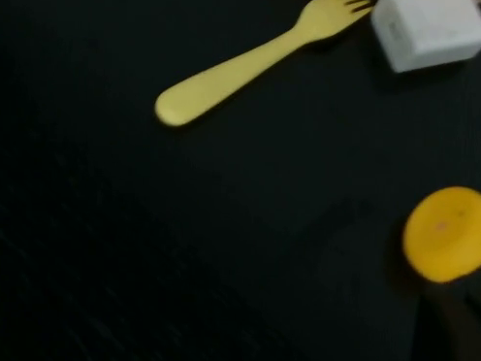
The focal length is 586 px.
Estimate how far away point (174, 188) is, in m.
0.32
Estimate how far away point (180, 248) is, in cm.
30.9
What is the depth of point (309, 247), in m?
0.32
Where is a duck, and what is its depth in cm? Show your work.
Position in the image: (457, 233)
Endpoints: (431, 193), (473, 271)
Span in the image = sqrt((473 - 431)^2 + (271 - 193)^2) = 89 px
Physical span ≈ 4.6 cm
Distance from the camera = focal length * physical span / span in the image = 586 * 4.6 / 89 = 30.3 cm
